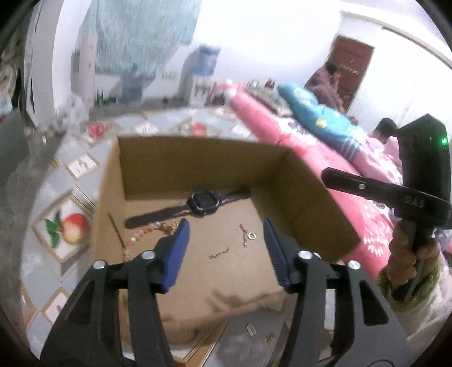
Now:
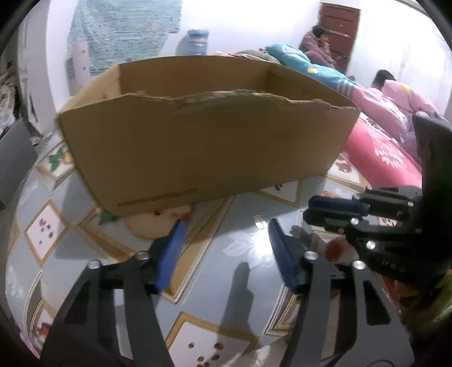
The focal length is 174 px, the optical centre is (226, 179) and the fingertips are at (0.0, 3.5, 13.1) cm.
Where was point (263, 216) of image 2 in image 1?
[254, 326]
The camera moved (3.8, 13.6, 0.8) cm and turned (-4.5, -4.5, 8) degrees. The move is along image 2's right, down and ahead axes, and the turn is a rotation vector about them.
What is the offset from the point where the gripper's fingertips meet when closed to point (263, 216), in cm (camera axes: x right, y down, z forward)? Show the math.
Match in image 1: (254, 326)
Lens distortion: too large to triangulate
Depth ≈ 17.1 cm
Right of the camera = (x − centre x) × depth / focal length = (263 − 226) × 17.1 / 174 = 3.6 cm
Down from the camera = (y − centre y) × depth / focal length = (216 − 179) × 17.1 / 174 = 3.6 cm
From the fingertips = (right, down, depth) − fingertips = (3.6, 3.6, 17.1) − (0.0, 3.5, 13.1) = (3.6, 0.1, 4.0) cm
Would the fingertips close on that exact spot? no
